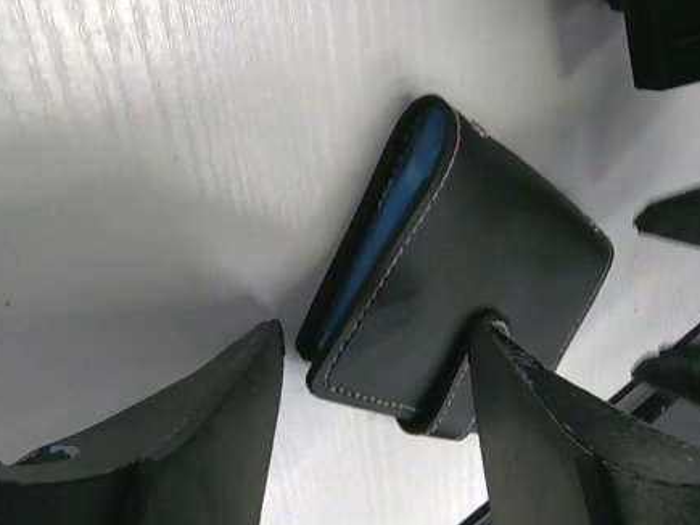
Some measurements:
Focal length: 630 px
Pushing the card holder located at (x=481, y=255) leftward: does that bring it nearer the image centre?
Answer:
yes
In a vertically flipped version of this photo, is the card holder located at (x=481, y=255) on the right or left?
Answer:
right
